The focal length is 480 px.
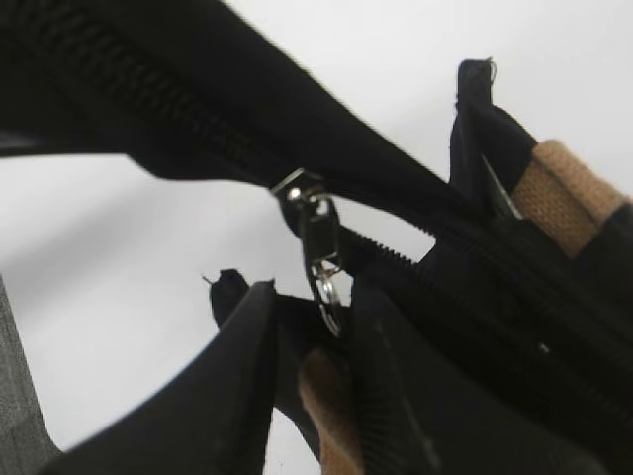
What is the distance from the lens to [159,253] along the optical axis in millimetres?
352

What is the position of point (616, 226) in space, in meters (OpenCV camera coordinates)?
(0.077, 0.002, 0.126)

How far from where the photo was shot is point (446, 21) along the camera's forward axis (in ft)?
1.217

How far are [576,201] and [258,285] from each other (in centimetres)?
8.9

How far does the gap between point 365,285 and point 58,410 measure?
300 mm

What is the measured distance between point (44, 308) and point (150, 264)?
8.6 cm

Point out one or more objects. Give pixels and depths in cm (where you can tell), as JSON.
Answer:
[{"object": "zipper", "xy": [318, 238]}, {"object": "tan strap handle", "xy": [564, 193], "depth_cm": 13.7}]

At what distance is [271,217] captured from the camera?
0.342m

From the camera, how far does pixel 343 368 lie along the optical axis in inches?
4.51

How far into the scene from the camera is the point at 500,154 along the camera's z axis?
0.152 meters

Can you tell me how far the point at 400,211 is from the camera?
0.360 feet

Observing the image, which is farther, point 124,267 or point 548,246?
point 124,267

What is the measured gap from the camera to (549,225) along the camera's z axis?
145 millimetres

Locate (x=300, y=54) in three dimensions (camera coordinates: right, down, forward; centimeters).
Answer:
(-1.5, -13.3, 39.3)

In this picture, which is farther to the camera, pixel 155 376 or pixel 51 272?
pixel 51 272

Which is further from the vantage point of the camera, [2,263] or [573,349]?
[2,263]

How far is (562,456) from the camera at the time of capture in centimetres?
5.6

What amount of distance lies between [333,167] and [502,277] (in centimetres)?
5.5
